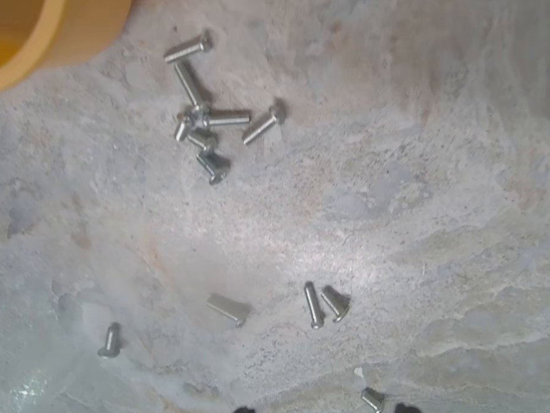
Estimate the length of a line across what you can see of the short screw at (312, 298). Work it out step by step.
Actual size ≈ 2.5 cm
Edges: (309, 281), (318, 328)
Apparent size = sqrt((318 - 309)^2 + (328 - 281)^2) = 48 px
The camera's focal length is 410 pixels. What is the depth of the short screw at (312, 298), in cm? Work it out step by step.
Distance = focal length * actual size / apparent size = 410 * 2.5 / 48 = 21.4 cm
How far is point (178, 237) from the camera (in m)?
0.225
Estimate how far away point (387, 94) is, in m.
0.193
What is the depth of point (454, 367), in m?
0.232
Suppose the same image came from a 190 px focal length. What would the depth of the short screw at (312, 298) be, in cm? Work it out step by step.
Distance = focal length * actual size / apparent size = 190 * 2.5 / 48 = 9.9 cm
